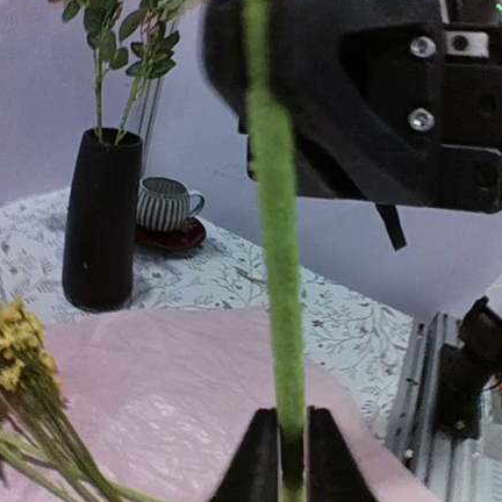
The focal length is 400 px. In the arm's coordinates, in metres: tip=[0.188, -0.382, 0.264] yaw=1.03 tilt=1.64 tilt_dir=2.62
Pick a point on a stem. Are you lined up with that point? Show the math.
Stem: pixel (275, 239)
Spot straight below the gripper: below the picture
Error right in the picture ≈ -0.020 m
Error up in the picture ≈ -0.004 m
Picture right, in the arm's axes = (cos(yaw), sin(yaw)) = (cos(1.03), sin(1.03)) = (0.515, 0.857)
Picture up, in the arm's axes = (-sin(yaw), cos(yaw)) = (-0.857, 0.515)
Move = error right × picture right + error up × picture up = -0.020 × (0.515, 0.857) + (-0.004) × (-0.857, 0.515) = (-0.007, -0.019) m
Target = tip + move = (0.188, -0.382) + (-0.007, -0.019) = (0.181, -0.401) m
Distance to move = √((-0.007)² + (-0.019)²) = 0.02025 m
Lined up (within 0.02 m)? 0.02025 ≥ 0.02, so no
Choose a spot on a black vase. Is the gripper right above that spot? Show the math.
Black vase: pixel (100, 222)
Spot straight below the gripper: below the picture
Error right in the picture ≈ -0.181 m
Error up in the picture ≈ 0.309 m
Picture right, in the arm's axes = (cos(yaw), sin(yaw)) = (cos(1.03), sin(1.03)) = (0.515, 0.857)
Picture up, in the arm's axes = (-sin(yaw), cos(yaw)) = (-0.857, 0.515)
Move = error right × picture right + error up × picture up = -0.181 × (0.515, 0.857) + 0.309 × (-0.857, 0.515) = (-0.358, 0.004) m
Target = tip + move = (0.188, -0.382) + (-0.358, 0.004) = (-0.170, -0.378) m
Distance to move = √((-0.358)² + 0.004²) = 0.358 m
Lined up (within 0.02 m)? 0.358 ≥ 0.02, so no
